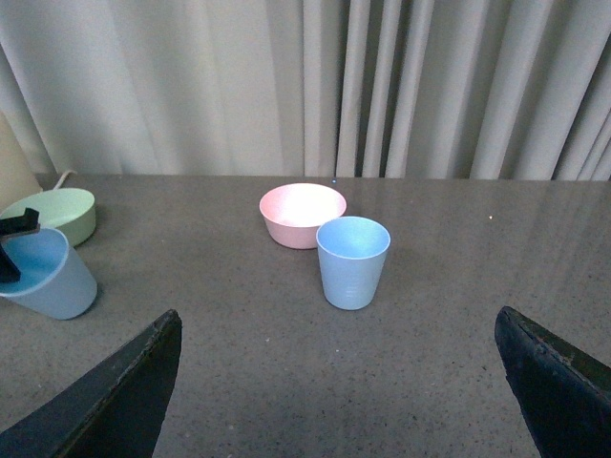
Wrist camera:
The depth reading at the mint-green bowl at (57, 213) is 57.5 cm.
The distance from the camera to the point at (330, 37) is 55.9 cm.
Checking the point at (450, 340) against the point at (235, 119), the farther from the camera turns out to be the point at (235, 119).
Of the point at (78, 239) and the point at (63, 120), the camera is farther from the point at (63, 120).
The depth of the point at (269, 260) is 49.3 cm.
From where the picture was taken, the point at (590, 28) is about 52.9 cm away.
